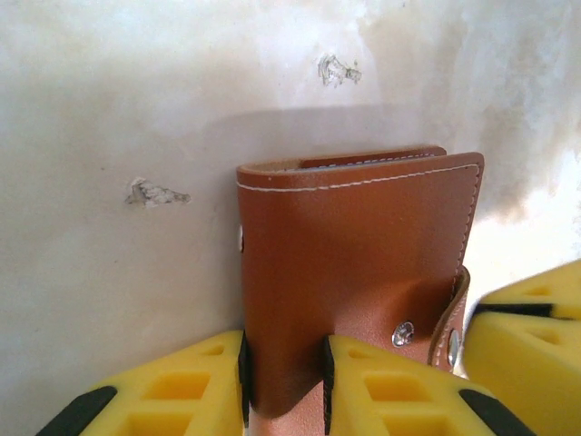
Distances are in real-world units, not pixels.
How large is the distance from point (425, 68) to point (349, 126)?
3.3 centimetres

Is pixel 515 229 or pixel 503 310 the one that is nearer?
pixel 503 310

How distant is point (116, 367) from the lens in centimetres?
7.8

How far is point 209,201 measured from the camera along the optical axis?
80 millimetres

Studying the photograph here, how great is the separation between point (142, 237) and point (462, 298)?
97 millimetres

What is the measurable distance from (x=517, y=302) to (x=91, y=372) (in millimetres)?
95

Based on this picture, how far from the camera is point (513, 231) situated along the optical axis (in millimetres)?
169

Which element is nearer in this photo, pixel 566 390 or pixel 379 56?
pixel 566 390

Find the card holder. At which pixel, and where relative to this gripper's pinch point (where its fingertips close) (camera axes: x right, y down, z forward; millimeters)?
[359, 272], offset (17, -22, -7)

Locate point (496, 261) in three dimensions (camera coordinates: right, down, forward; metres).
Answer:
(0.100, 0.019, 0.167)

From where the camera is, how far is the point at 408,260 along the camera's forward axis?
9.5 centimetres

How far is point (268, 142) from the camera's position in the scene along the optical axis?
8.4cm

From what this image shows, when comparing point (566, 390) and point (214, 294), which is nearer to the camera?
point (566, 390)

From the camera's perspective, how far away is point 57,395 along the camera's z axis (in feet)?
0.238

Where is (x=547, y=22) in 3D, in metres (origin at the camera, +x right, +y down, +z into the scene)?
(0.102, -0.077, 0.137)

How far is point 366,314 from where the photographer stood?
3.65 inches

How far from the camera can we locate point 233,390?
6.9cm
